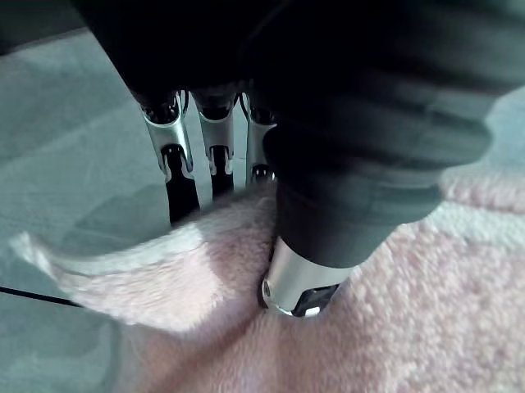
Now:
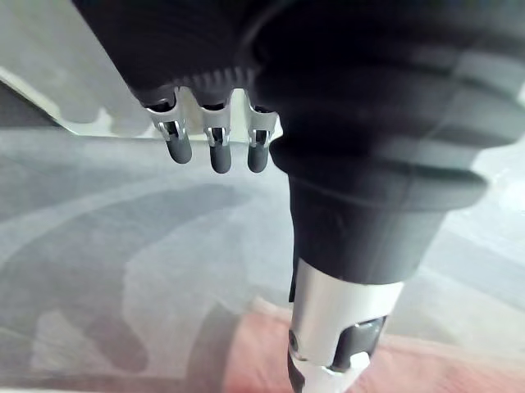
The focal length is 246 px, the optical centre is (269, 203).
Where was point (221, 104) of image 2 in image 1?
on the gripper
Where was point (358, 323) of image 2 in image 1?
on the gripper
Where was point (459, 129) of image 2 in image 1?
on the gripper
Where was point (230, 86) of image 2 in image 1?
on the gripper
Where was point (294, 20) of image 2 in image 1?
on the gripper
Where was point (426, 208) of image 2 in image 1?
on the gripper
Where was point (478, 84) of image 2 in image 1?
on the gripper
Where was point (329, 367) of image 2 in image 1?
on the gripper
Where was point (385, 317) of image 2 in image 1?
on the gripper
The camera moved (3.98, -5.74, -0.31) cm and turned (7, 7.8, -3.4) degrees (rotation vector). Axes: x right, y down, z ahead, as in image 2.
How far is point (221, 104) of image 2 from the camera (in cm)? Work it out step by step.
Match in image 1: it moves with the camera, so can't triangulate
Depth ≈ 12.3 cm
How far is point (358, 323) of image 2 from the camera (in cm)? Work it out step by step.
Match in image 1: it moves with the camera, so can't triangulate
Depth ≈ 6.3 cm
